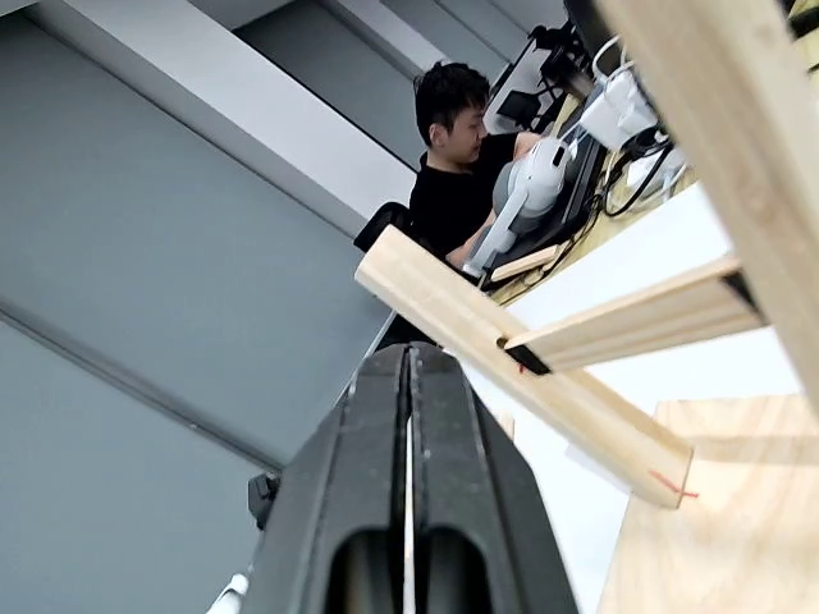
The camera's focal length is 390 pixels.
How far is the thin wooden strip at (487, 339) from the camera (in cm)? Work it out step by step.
Real size ~ 21.2 cm
Opposite edges: (369, 252), (683, 484)
Apparent size = sqrt((683 - 369)**2 + (484 - 252)**2) = 390 px
Depth = focal length * real size / apparent size = 390 * 21.2 / 390 = 21.2 cm
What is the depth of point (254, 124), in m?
1.720
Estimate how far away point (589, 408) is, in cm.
21.4
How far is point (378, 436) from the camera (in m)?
0.066
